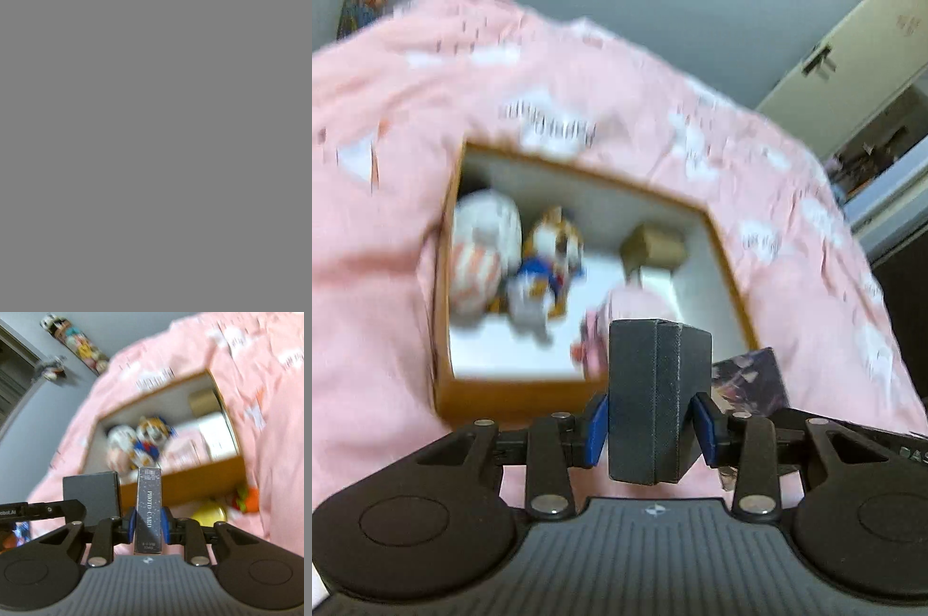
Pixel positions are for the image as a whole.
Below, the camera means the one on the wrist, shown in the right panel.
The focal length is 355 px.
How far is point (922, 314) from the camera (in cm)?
157.2
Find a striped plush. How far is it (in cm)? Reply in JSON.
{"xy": [482, 261], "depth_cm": 27.0}
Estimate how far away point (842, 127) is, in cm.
202.0
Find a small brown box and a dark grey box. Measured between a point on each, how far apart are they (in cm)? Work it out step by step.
Small brown box: pixel (655, 246), depth: about 41.9 cm
Dark grey box: pixel (655, 397), depth: about 12.9 cm
Gap across the image: about 11.4 cm
Depth gap = 41.9 - 12.9 = 29.0 cm
Distance = sqrt(gap across the image^2 + depth gap^2) = sqrt(11.4^2 + 29.0^2) = 31.2 cm
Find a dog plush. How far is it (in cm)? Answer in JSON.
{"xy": [549, 265], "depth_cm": 32.8}
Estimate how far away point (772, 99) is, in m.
1.818
